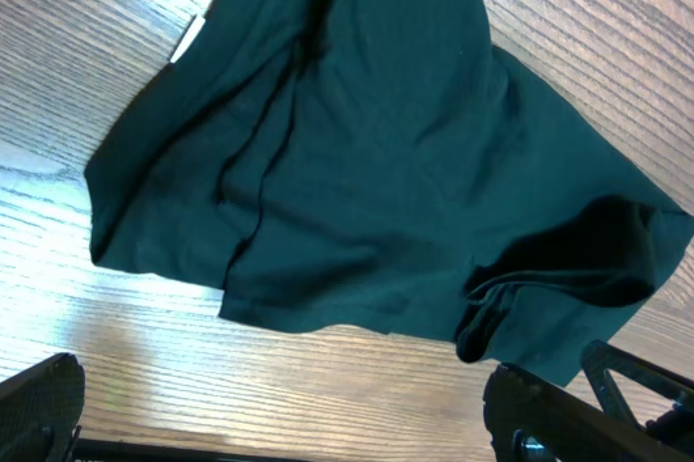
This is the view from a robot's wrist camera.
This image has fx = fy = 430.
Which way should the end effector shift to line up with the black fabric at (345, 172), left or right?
Right.
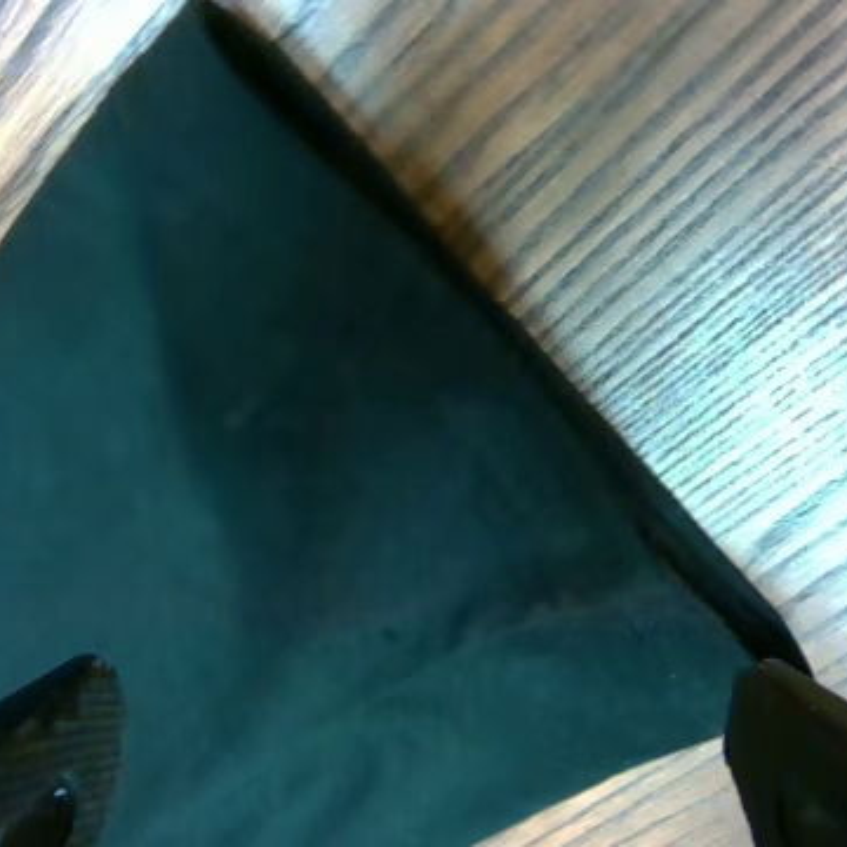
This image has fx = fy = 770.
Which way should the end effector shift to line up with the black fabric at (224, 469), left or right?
Left.
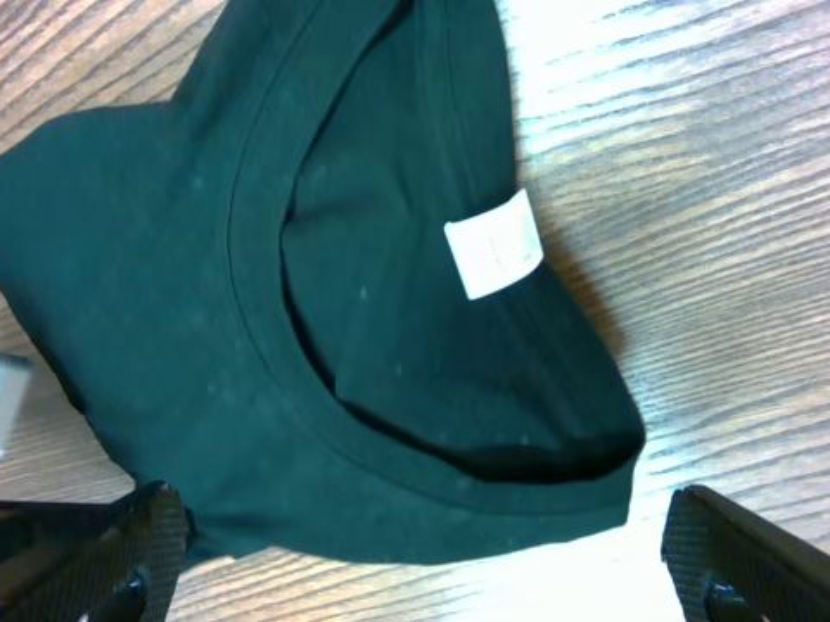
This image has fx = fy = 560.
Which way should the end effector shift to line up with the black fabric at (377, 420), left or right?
Left.
